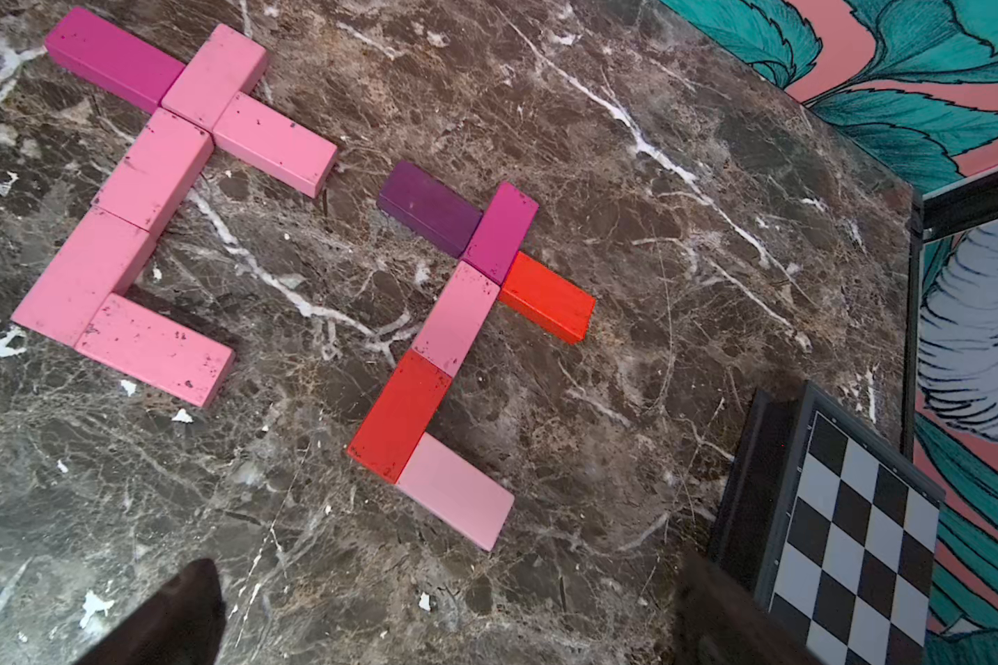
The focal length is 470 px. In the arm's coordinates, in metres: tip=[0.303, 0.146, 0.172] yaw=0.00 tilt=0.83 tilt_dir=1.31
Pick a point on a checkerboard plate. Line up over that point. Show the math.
Checkerboard plate: at (852, 535)
Spot straight below the gripper: (359, 522)
Offset right in the picture ≈ 0.299 m
Offset up in the picture ≈ -0.007 m
Picture right, in the arm's axes = (cos(yaw), sin(yaw)) = (cos(0.00), sin(0.00)) = (1.000, 0.000)
Picture up, in the arm's axes = (-sin(yaw), cos(yaw)) = (0.000, 1.000)
Move = offset right · picture right + offset up · picture up = 0.299 · (1.000, 0.000) + (-0.007) · (0.000, 1.000) = (0.299, -0.007) m
Goal = tip + move = (0.303, 0.146) + (0.299, -0.007) = (0.602, 0.139) m
Length of the move = √(0.299² + (-0.007)²) = 0.299 m
Lined up before moving (within 0.02 m)? 0.299 ≥ 0.02, so no
